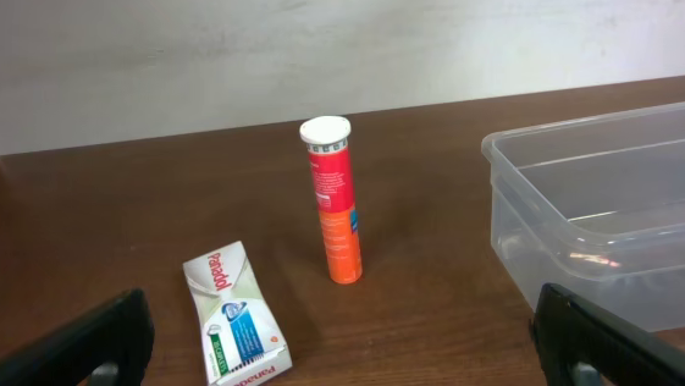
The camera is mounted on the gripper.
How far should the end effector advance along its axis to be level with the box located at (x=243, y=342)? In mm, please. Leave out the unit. 105
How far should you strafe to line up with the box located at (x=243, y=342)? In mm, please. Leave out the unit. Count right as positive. -65
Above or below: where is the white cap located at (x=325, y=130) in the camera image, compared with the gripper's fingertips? above
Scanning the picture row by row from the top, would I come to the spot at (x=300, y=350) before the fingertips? no
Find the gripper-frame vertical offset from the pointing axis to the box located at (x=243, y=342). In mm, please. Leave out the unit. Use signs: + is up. -137
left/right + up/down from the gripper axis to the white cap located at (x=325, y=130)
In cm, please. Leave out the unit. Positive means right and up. (-1.4, -2.3)
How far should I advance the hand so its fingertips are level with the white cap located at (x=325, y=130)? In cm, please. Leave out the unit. 18.0
